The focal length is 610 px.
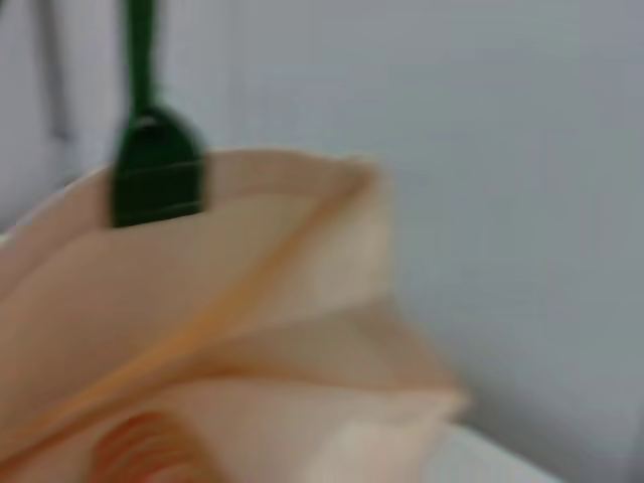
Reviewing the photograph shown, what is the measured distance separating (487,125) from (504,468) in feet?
0.681

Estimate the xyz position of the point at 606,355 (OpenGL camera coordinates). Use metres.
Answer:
(0.152, -0.062, -0.337)

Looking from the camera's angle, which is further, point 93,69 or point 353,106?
point 93,69

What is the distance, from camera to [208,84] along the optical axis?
641 millimetres

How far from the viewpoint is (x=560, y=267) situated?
33.9 cm

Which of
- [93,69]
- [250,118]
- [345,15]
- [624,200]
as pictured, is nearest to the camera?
[624,200]

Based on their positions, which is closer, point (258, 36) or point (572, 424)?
point (572, 424)

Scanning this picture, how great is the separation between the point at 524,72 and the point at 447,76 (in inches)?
2.00

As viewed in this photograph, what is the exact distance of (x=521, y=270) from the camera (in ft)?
1.175

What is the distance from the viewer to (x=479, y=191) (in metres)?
0.364

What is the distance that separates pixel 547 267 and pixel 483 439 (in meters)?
0.151

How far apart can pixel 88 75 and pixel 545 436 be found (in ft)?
2.328

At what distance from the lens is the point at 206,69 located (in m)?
0.638

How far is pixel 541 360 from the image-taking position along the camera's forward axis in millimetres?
369

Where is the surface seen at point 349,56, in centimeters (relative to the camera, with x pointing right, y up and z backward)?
(1.5, 13.2, -43.5)

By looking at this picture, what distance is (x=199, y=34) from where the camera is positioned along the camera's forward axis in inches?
24.82

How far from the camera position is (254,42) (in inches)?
21.98

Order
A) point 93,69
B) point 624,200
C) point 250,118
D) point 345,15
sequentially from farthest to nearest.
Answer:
point 93,69
point 250,118
point 345,15
point 624,200

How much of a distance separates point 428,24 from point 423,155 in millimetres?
78

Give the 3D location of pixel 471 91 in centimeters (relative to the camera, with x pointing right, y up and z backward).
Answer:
(8.1, 8.7, -34.9)

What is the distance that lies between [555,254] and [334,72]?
21.6 centimetres

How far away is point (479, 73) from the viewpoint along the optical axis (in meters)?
0.343

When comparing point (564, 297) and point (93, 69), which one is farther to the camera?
point (93, 69)
